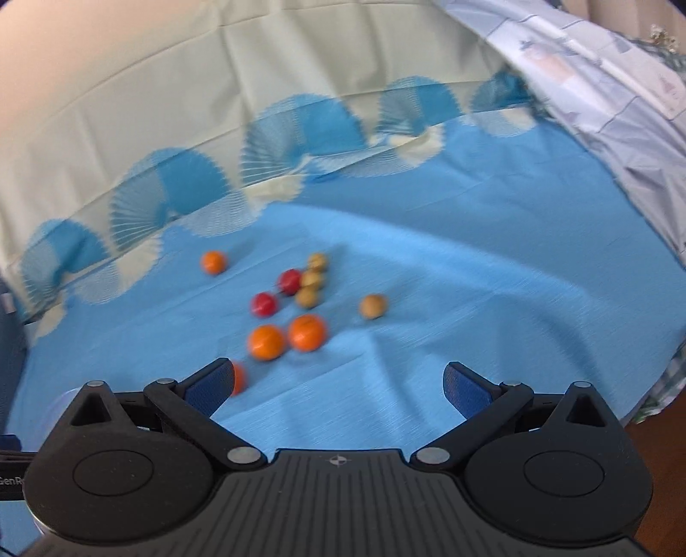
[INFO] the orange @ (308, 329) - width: 0.039 metres
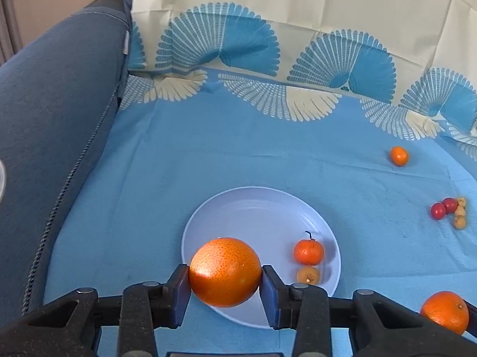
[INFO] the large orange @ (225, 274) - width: 0.032 metres
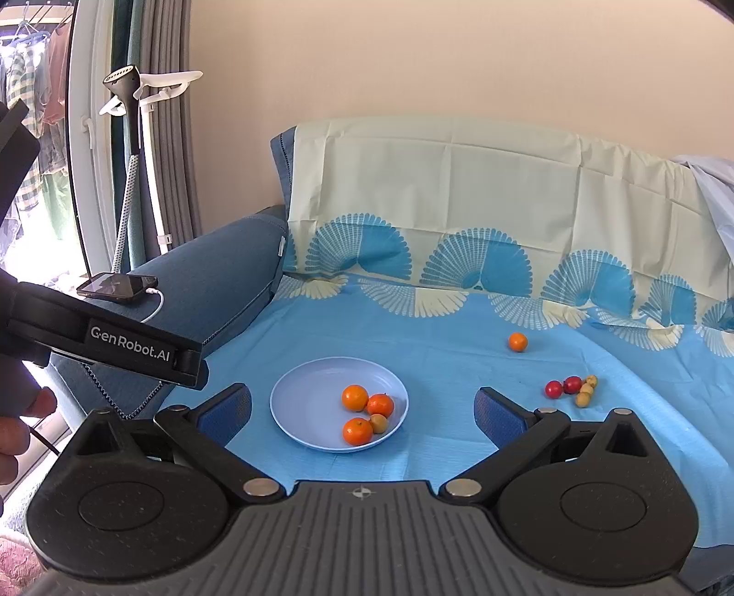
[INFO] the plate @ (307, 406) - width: 0.194 metres
